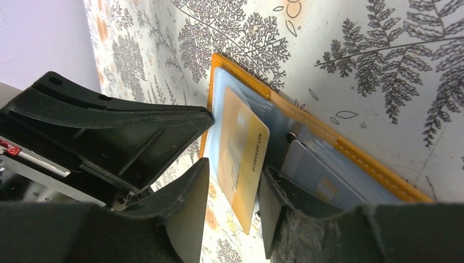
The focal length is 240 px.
Tell me the gap between the fingertips and the gold card.
Answer:
1.7 centimetres
How far the fingers are from the card holder at (282,117)?
a) 7.3 centimetres
b) 2.7 centimetres
c) 4.4 centimetres
Answer:
c
